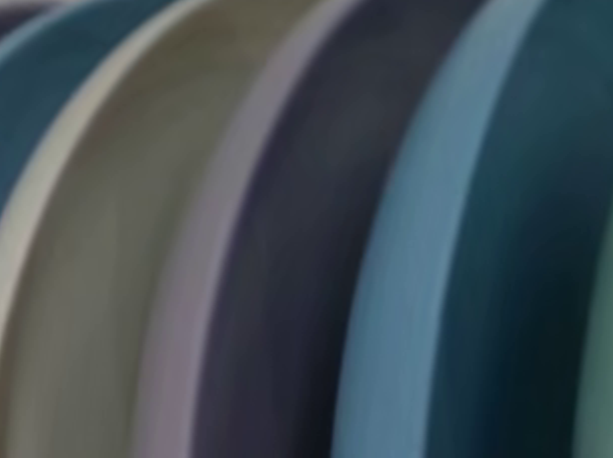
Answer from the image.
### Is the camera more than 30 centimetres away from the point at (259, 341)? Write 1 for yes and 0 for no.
0

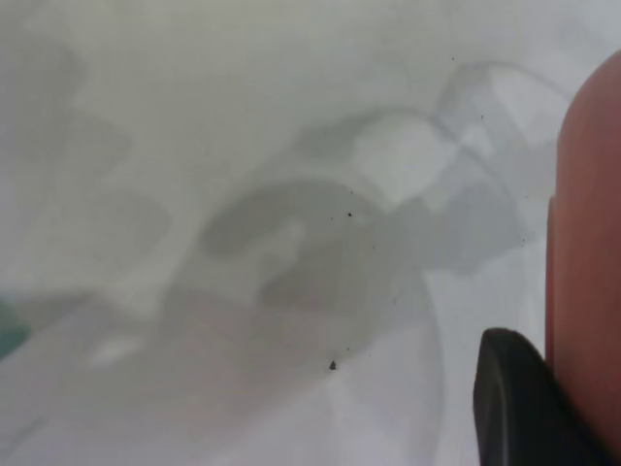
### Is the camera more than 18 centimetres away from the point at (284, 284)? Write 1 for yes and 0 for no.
1

